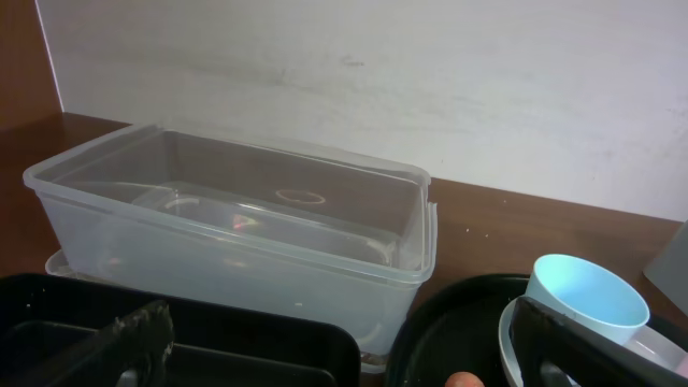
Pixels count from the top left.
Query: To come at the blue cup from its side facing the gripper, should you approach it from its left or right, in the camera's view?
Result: left
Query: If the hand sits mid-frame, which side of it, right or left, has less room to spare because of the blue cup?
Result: right
